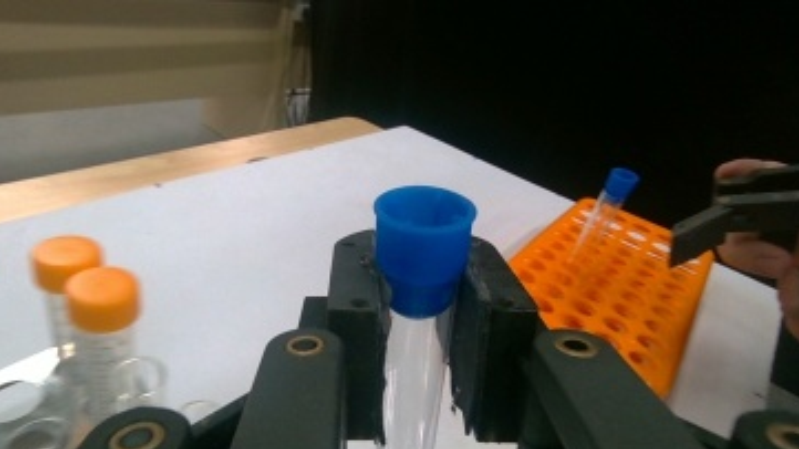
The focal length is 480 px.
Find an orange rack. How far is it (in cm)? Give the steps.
Pixel: (609, 293)
Edges: (541, 234), (689, 327)
Apparent size = √((689 − 541)² + (327 − 234)²) = 175 px
Physical size ≈ 12.4 cm
Depth = focal length × physical size / apparent size = 480 × 12.4 / 175 = 34.0 cm
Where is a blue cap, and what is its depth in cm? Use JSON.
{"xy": [423, 251], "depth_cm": 8.8}
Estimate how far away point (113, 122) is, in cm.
210.3
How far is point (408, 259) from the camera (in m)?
0.090
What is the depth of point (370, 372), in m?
0.084
